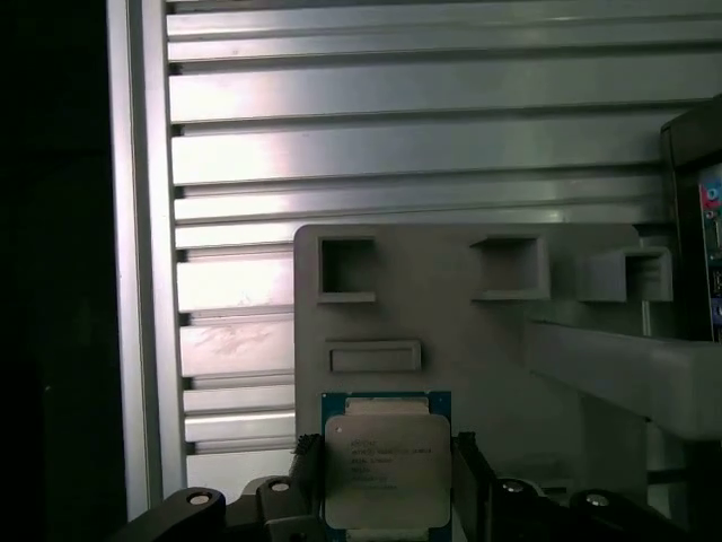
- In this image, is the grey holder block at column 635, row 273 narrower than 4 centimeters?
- yep
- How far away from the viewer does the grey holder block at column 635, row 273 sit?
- It's roughly 26.0 centimeters from the lens.
